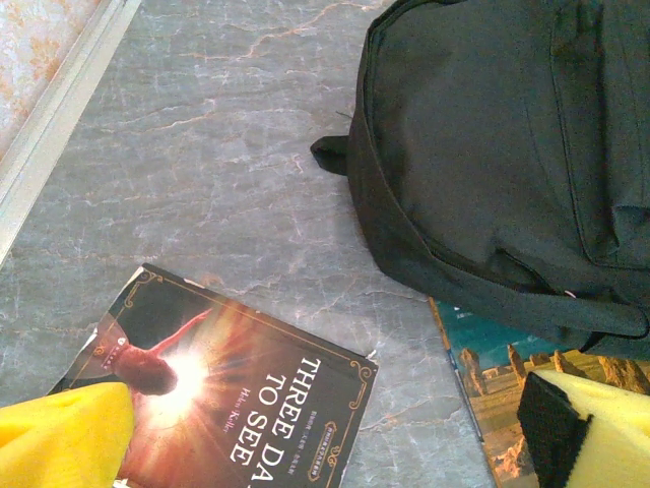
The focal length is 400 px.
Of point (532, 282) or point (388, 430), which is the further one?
point (388, 430)

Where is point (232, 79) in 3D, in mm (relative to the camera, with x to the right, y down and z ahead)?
(-95, -178, 430)

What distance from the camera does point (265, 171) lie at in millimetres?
383

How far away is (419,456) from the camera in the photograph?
0.289m

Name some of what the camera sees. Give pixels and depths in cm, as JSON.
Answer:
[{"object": "metal frame rail", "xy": [51, 132], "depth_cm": 39.8}, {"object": "bag", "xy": [508, 153], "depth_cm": 28.1}]

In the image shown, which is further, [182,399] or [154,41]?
[154,41]

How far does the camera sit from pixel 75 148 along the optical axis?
38.4cm

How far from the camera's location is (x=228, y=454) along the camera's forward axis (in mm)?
272

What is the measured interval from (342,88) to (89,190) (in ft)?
0.898

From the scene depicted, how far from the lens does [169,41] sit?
45.0cm

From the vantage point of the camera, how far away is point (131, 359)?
0.296m

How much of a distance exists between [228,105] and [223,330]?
23.7cm

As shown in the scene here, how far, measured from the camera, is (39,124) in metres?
0.408

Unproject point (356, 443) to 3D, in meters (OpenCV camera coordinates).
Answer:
(0.027, 0.145, 0.290)

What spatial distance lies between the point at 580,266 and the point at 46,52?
1.911 ft

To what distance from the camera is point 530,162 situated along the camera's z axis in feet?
0.939

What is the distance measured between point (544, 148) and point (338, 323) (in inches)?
8.18

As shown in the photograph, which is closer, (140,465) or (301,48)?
(140,465)
